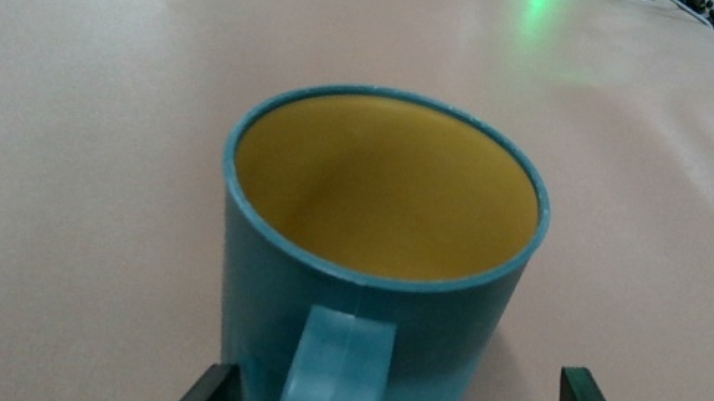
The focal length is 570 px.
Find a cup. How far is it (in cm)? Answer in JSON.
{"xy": [385, 219], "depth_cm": 18.8}
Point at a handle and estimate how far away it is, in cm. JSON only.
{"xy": [337, 381], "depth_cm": 10.5}
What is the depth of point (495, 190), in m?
0.169
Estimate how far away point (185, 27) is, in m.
0.384
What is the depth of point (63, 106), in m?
0.280
